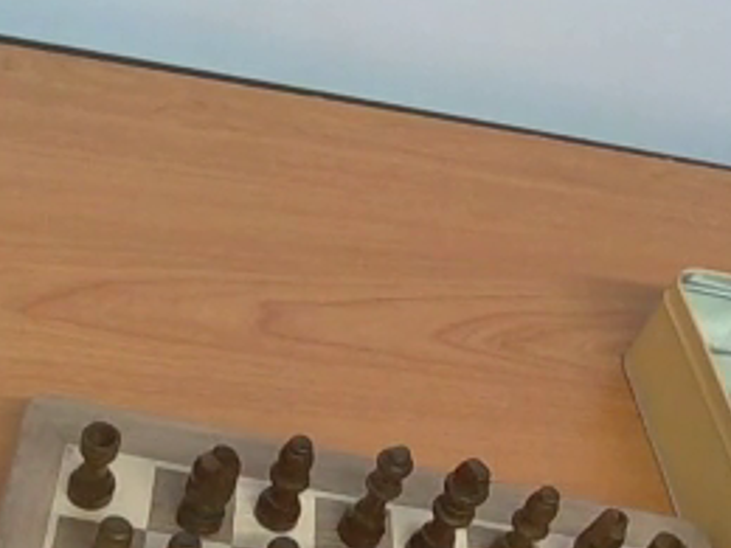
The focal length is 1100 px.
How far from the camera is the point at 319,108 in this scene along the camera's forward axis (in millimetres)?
671

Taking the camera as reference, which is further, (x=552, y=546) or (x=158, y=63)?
(x=158, y=63)

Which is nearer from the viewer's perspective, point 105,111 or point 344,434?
point 344,434

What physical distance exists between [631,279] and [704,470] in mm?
172

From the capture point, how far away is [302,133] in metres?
0.648

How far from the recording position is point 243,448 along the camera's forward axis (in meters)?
0.424

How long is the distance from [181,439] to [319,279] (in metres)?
0.156

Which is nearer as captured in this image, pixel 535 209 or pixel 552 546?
pixel 552 546

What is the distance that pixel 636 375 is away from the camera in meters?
0.560

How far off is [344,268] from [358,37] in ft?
0.641

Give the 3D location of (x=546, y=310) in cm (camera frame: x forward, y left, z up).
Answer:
(59.1, -9.7, -2.0)

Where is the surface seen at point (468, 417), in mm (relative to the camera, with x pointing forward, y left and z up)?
(509, -48, -67)

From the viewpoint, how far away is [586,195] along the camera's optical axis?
0.694 metres

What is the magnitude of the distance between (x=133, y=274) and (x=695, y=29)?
418mm

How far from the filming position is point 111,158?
575 millimetres

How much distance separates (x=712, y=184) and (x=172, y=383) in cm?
43.7

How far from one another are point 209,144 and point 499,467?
0.244m

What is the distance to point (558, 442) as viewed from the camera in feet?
1.688

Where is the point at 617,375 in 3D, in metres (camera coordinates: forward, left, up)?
(0.567, -0.130, -0.053)

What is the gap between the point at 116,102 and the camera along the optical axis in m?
0.613

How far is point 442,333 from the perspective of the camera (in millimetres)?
551

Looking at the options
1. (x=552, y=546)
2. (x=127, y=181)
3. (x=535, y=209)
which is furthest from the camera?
(x=535, y=209)

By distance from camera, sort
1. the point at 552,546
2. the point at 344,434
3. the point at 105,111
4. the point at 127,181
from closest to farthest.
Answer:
the point at 552,546 → the point at 344,434 → the point at 127,181 → the point at 105,111
